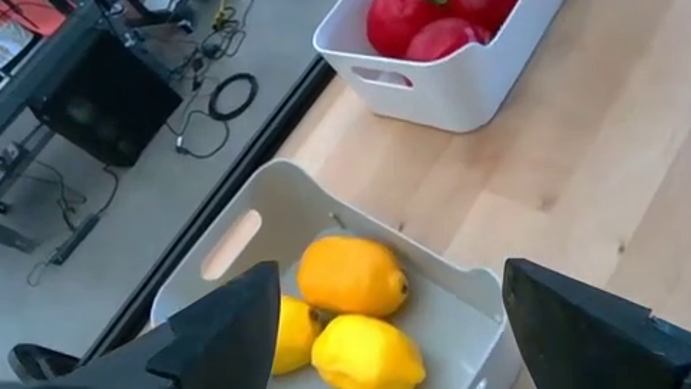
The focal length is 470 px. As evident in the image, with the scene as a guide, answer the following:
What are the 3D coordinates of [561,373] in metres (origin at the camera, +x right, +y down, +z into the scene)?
(0.038, 0.032, 0.081)

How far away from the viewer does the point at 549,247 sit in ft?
0.921

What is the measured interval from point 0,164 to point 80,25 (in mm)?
1088

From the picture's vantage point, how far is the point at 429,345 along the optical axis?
282 millimetres

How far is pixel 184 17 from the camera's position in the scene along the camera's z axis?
3094mm

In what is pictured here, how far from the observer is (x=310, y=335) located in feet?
0.961

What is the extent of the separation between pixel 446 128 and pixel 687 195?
16.1 centimetres

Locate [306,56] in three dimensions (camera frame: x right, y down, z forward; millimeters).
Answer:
(-186, -649, 2203)

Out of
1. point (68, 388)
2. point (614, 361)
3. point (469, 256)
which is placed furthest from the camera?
point (469, 256)

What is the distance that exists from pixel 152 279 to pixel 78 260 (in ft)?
7.023

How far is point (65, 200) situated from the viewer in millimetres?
2604

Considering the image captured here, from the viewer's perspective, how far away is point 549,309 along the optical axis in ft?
0.277

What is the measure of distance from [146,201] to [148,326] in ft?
6.391

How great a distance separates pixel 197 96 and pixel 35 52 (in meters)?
0.755

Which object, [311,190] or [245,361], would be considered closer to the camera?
[245,361]

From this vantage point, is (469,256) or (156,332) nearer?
(156,332)

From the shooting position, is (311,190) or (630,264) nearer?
(630,264)

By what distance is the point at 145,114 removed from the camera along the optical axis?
2.438 metres

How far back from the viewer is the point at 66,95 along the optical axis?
7.083 feet

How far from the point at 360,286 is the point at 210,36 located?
9.328 feet

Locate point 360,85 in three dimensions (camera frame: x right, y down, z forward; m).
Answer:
(0.012, -0.088, 0.377)

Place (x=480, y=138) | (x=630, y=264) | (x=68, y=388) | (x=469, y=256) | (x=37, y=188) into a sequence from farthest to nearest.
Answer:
1. (x=37, y=188)
2. (x=480, y=138)
3. (x=469, y=256)
4. (x=630, y=264)
5. (x=68, y=388)

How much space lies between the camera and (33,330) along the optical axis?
2.095 m
